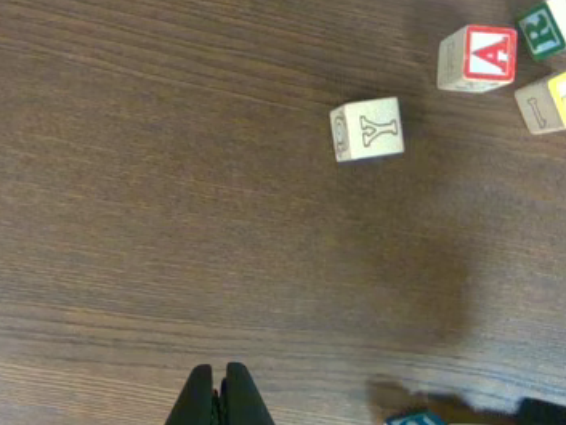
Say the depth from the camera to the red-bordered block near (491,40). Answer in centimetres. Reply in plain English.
The estimated depth of the red-bordered block near (491,40) from the camera is 29 cm.
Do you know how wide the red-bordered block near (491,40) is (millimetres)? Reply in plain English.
The real width of the red-bordered block near (491,40) is roughly 28 mm.
